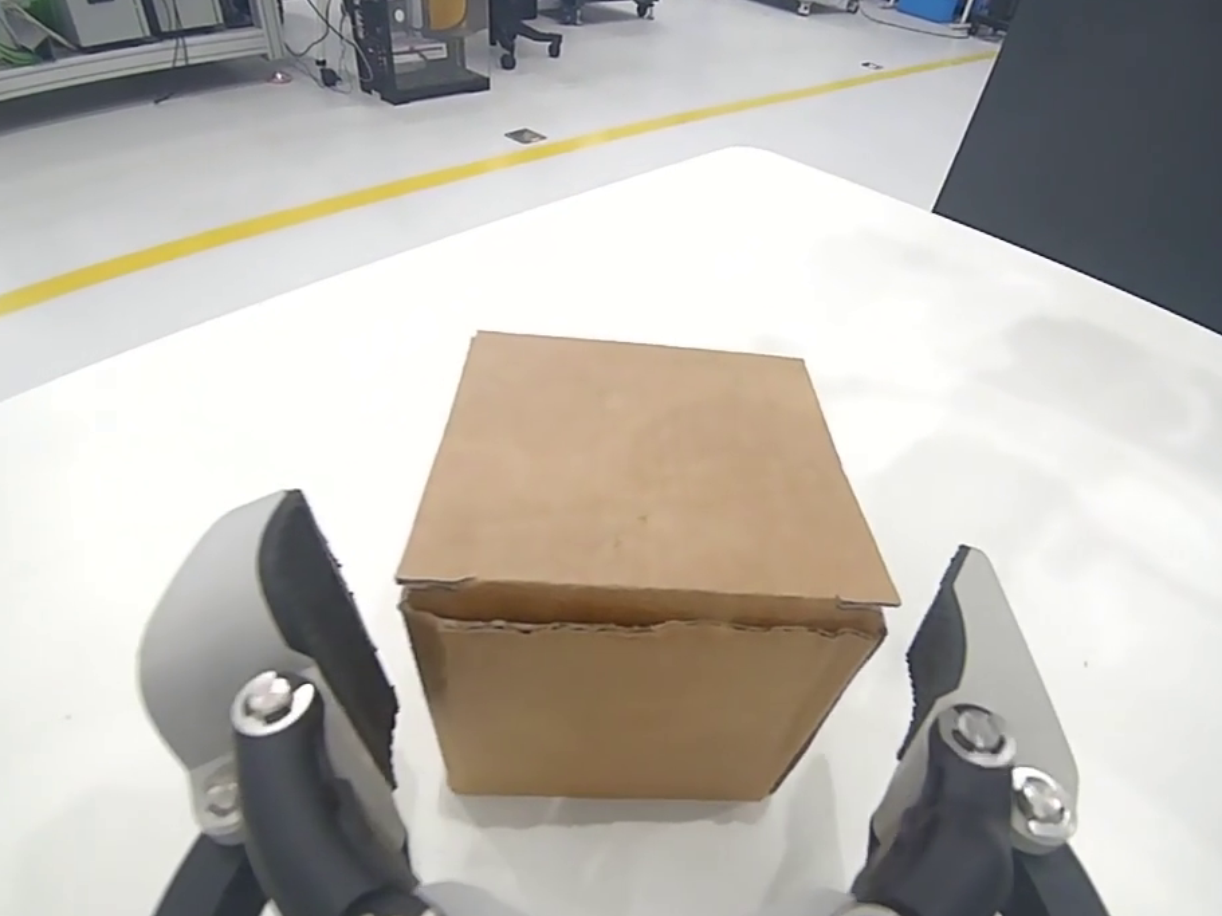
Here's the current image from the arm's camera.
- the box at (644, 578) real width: 3.1 in.
